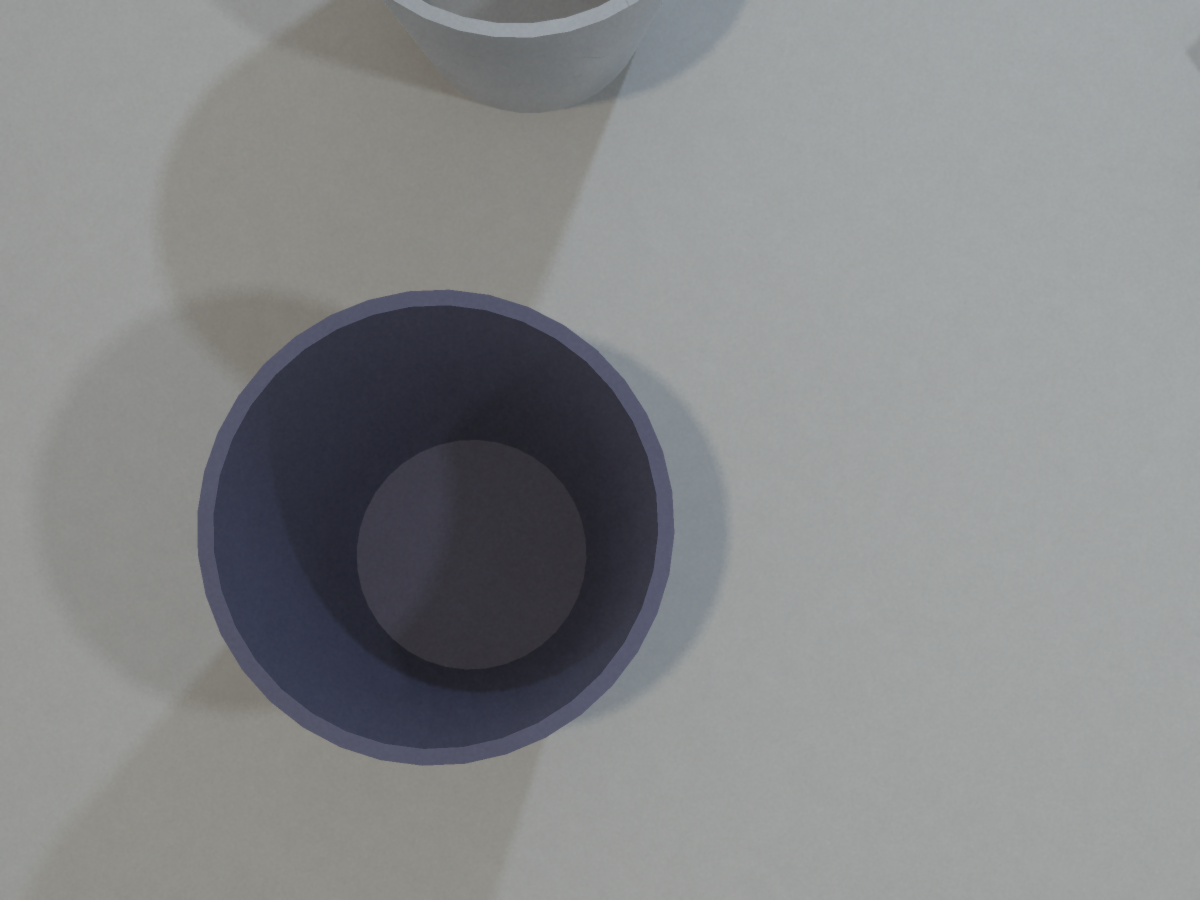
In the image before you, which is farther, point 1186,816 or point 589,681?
point 1186,816

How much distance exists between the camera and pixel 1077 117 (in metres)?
0.400

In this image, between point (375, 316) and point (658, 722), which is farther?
point (658, 722)

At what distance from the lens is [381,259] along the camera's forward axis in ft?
1.292

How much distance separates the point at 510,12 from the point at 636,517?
0.154 meters

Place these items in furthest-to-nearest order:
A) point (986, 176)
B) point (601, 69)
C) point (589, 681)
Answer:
point (986, 176) > point (601, 69) > point (589, 681)

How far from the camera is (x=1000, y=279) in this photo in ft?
1.295

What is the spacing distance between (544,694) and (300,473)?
0.071m

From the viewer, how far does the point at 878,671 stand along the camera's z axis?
382 millimetres

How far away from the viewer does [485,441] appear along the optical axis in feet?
1.261

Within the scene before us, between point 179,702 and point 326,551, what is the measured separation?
0.059m

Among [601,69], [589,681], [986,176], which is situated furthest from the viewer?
[986,176]

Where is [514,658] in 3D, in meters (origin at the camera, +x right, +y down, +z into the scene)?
(-0.021, 0.050, 0.378)

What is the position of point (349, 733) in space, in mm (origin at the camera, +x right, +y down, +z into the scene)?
(-45, 51, 285)

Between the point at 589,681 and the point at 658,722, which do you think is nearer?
the point at 589,681

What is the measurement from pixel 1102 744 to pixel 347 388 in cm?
20.1

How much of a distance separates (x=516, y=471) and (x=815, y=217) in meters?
0.099

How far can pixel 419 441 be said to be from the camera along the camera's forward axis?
0.376m

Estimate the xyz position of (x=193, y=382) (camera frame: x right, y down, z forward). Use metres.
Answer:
(-0.101, -0.017, 0.390)

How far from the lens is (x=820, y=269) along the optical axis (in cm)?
39.5

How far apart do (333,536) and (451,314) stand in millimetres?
84

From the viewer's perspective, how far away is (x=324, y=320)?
29.4cm

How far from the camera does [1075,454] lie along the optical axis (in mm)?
389
